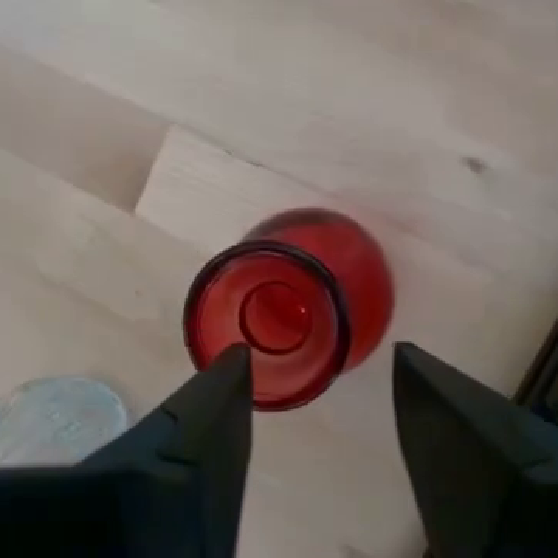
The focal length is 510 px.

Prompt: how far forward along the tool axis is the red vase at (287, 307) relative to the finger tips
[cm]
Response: Around 2.4cm.

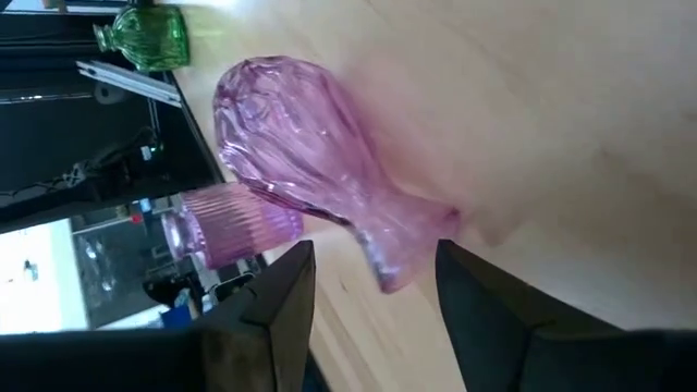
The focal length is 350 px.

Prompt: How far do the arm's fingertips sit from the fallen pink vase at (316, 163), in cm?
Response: Around 4.5cm.

